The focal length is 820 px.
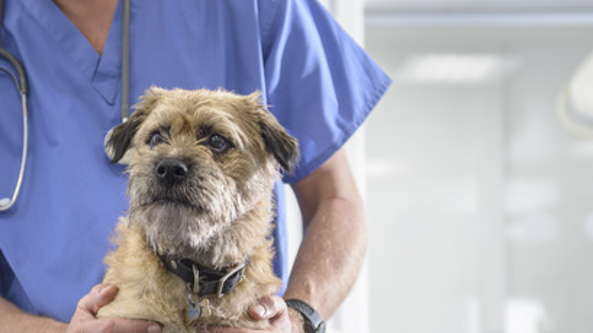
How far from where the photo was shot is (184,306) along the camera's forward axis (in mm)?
979

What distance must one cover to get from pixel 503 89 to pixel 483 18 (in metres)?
0.32

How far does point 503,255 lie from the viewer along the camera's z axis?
3588 millimetres

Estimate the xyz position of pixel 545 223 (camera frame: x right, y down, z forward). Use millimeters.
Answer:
(1050, 245, 3630)

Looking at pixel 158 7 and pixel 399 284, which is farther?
pixel 399 284

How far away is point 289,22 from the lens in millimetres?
1297

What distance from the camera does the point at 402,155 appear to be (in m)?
3.54

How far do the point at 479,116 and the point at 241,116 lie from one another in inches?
106

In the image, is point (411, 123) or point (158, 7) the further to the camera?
point (411, 123)

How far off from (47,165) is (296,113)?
15.5 inches

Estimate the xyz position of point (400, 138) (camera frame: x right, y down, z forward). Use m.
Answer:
(0.44, -0.12, 3.55)

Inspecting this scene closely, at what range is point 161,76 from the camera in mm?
1245

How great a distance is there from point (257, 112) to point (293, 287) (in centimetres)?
26

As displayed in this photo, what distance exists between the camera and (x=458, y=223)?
11.7ft

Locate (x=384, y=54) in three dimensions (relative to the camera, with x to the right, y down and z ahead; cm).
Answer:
(37, -47, 352)

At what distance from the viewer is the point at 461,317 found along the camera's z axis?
3.55 metres

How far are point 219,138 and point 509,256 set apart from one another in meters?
2.78

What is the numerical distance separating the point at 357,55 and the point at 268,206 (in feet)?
1.33

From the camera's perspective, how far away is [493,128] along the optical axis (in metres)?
3.62

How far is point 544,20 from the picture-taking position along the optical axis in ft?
11.9

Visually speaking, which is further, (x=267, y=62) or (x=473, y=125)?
(x=473, y=125)
